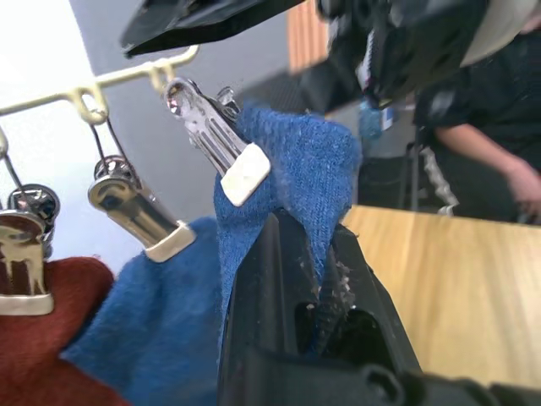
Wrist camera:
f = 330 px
Input: Camera-to-blue sock at column 291, row 183 range in cm? Number only.
Output: 8.5
Input: depth from camera for the end clip at column 221, row 149
In cm, please. Number only.
Output: 11.4
Input: Estimate the camera's range to the surface at column 510, row 370. In cm, please. Number only.
Output: 28.8
Input: camera to the surface at column 246, row 167 distance pls
In cm, please. Number only.
Output: 10.4
Input: Guess how far the surface at column 299, row 150 is from the lens. In cm, please. Number only.
Output: 8.6
Input: Tell me how far into the scene the surface at column 396, row 215 sits, measured from the camera. In cm, please. Number only.
Output: 51.9
